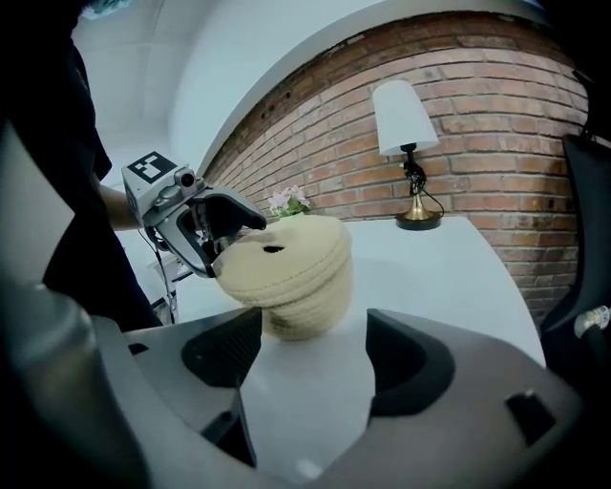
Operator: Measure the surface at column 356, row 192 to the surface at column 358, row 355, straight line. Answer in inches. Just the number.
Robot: 21
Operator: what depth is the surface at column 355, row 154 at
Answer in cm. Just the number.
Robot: 47
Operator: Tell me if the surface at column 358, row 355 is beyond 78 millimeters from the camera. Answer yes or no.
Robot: yes
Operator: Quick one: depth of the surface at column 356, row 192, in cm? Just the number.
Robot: 53
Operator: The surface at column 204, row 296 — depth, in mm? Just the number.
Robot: 302
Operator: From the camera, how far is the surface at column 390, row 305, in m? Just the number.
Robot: 0.16
